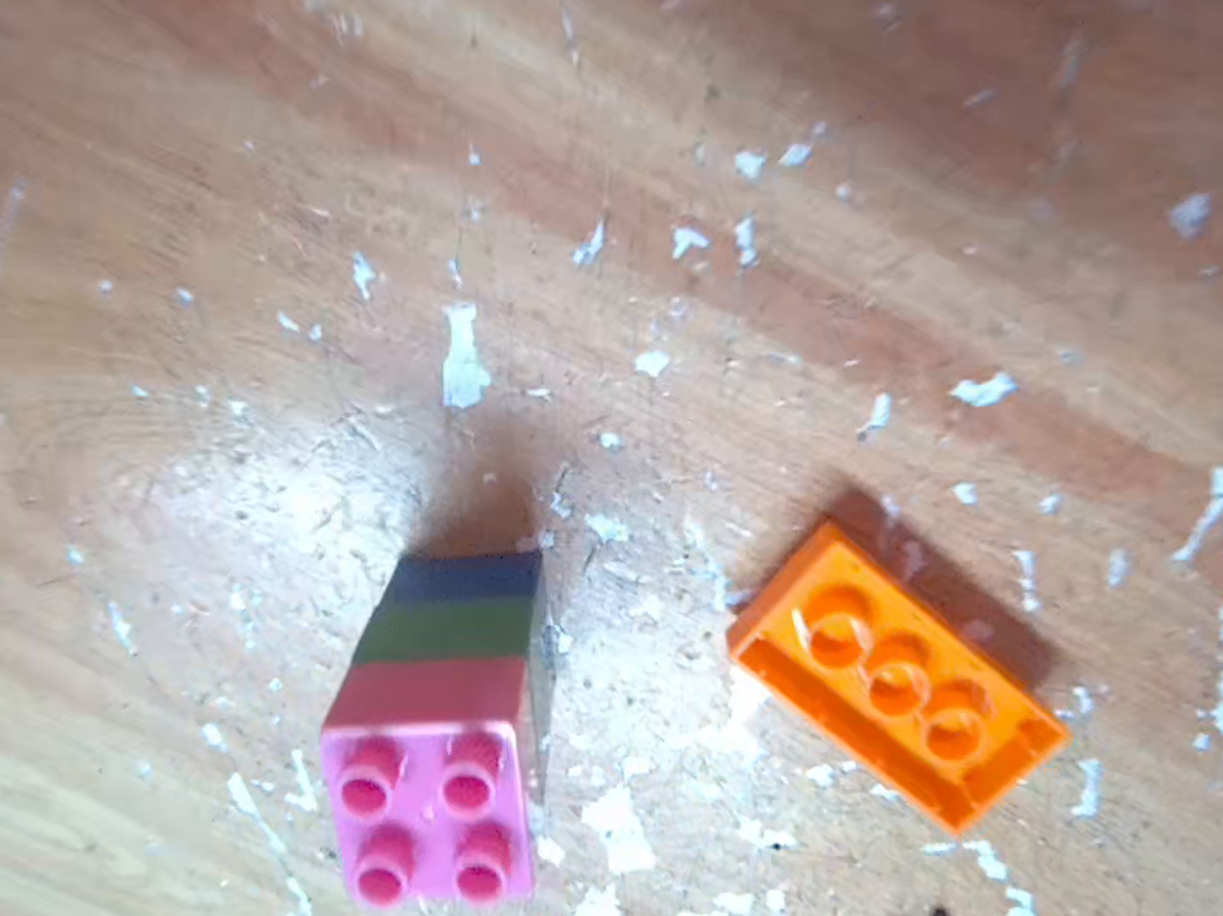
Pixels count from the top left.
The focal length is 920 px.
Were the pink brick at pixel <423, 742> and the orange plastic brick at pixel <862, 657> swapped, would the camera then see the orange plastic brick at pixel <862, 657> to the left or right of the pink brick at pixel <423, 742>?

left

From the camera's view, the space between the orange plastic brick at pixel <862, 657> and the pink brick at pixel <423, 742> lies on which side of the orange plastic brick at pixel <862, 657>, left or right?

left

